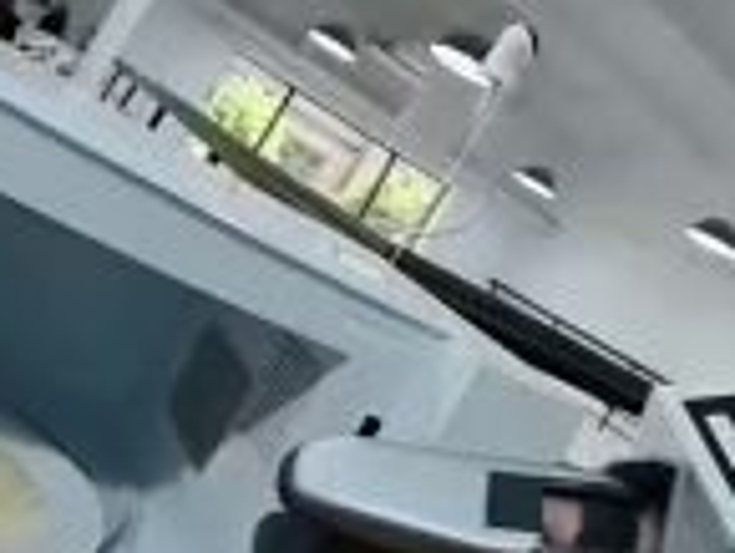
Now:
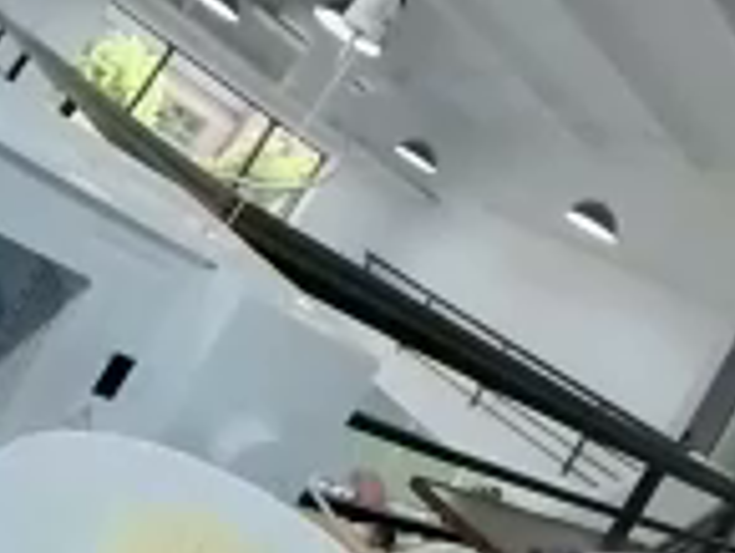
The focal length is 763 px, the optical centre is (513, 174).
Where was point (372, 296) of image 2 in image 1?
[512, 327]
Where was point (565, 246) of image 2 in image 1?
[688, 263]
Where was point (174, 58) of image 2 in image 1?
[294, 98]
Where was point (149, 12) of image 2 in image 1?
[269, 56]
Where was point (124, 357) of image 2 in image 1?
[373, 420]
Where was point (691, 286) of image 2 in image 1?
out of view
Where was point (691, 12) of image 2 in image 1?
out of view
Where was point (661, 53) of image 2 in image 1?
out of view
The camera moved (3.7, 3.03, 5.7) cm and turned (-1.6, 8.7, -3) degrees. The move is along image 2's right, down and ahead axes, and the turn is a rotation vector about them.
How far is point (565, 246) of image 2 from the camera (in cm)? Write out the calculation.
In image 1: (688, 263)
Lens distortion: small
Without the rotation = (688, 263) rotated by (1.6, -8.7, 3) degrees = (565, 246)
Parallax in x = 565 − 565 = 0 px, too small to triangulate
Estimated depth ≈ 739.3 cm
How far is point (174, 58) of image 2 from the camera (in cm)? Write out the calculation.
In image 1: (294, 98)
Lens distortion: too large to triangulate
Estimated depth ≈ 664.6 cm
